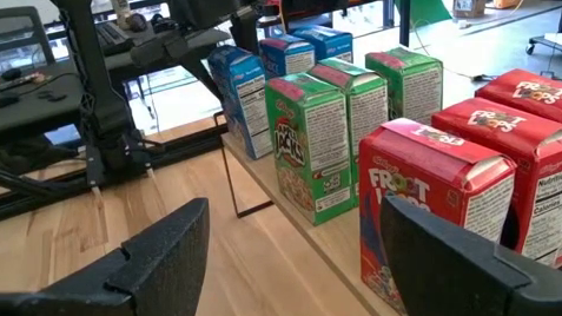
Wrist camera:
Depth-wise, pixel <45, 202> exceeds pixel <330, 120> by 39.6 cm.
Depth-wise, pixel <72, 137> exceeds the rows located at <351, 111> by 72.2 cm.
Depth-wise, pixel <74, 180> exceeds pixel <213, 269> by 21.6 cm.
distance from the rows located at <351, 111> to pixel <330, 120> is roughly 2.2 cm
Measured in 3D, the distance from pixel <72, 137> to pixel <74, 180> is 36.4 cm.
As far as I can tell, pixel <414, 67> is 33.4 cm from the camera.
Looking through the camera, pixel <140, 190> is about 71.7 cm away.
